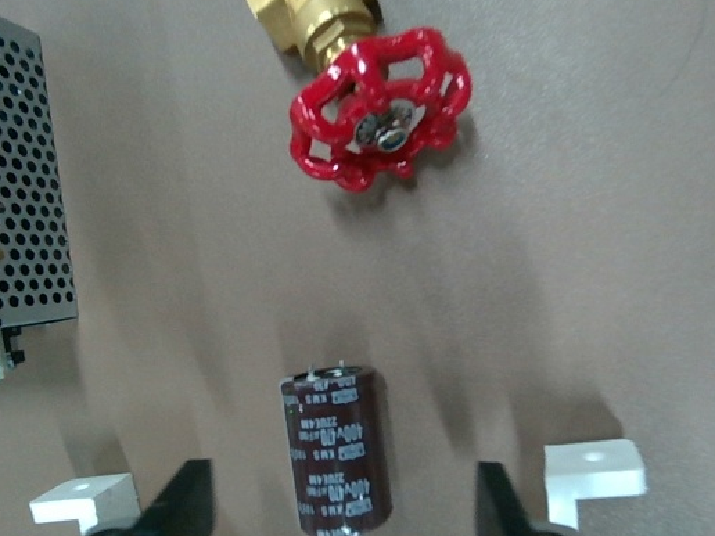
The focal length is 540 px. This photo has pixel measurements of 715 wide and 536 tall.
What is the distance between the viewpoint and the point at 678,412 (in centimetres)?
15.1

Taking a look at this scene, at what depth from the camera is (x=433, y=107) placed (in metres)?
0.141

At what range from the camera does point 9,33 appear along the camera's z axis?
197 mm

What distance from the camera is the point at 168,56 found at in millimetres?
193

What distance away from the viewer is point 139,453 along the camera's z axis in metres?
0.202

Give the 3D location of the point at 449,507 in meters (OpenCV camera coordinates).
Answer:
(0.030, 0.078, 0.170)

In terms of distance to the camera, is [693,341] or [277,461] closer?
[693,341]

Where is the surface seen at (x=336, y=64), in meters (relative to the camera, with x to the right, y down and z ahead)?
(-0.005, -0.047, 0.127)

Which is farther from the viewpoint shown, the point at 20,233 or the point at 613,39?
the point at 20,233

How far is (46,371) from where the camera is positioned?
0.212m

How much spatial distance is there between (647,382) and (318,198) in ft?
0.383

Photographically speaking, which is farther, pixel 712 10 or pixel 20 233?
pixel 20 233

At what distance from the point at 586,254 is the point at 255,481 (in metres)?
0.136

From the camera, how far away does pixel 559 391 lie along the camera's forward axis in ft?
0.526

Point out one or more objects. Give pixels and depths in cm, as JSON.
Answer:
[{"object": "dark capacitor", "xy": [333, 449], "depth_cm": 15.2}, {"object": "perforated metal box", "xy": [0, 220], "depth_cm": 18.2}, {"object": "red handwheel", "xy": [381, 108], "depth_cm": 12.9}]

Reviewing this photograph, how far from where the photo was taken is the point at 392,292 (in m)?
0.174

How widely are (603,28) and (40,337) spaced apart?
225 mm
